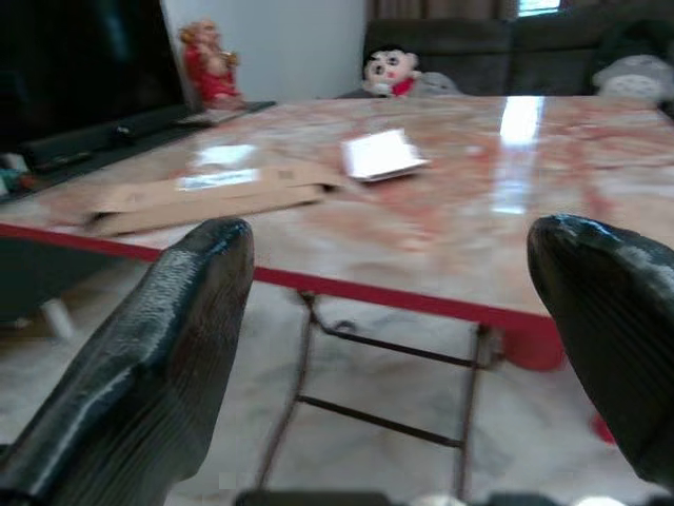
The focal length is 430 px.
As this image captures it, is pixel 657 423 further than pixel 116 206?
No

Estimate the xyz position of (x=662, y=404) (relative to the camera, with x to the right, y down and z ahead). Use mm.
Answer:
(49, 24, 63)

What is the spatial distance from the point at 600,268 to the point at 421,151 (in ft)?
1.959

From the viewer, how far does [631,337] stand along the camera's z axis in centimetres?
6.8

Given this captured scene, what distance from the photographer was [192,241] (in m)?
0.079

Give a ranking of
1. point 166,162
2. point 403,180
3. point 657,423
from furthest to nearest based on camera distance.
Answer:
point 166,162
point 403,180
point 657,423

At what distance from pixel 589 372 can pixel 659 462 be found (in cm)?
1.8

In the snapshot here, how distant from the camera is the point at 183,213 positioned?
47.7cm

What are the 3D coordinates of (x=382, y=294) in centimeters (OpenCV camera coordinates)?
(3.8, 3.8, 32.6)

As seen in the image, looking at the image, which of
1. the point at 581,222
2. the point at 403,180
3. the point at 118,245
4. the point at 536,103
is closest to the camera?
the point at 581,222

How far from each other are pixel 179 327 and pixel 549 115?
91.8 centimetres

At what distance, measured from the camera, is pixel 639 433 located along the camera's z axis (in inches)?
2.70

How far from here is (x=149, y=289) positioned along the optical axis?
0.066 meters

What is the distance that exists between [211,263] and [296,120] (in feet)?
2.982

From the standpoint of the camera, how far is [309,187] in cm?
50.9

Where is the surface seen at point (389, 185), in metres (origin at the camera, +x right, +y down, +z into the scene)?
(0.069, -0.073, 0.523)

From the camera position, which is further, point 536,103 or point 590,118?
point 536,103

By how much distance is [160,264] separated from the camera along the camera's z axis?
2.83 inches

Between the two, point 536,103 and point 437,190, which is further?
point 536,103

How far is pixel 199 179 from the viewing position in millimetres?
572

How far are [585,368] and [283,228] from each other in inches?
14.50

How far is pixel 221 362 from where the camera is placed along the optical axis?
0.254ft

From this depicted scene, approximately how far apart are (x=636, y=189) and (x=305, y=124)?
61.3 cm
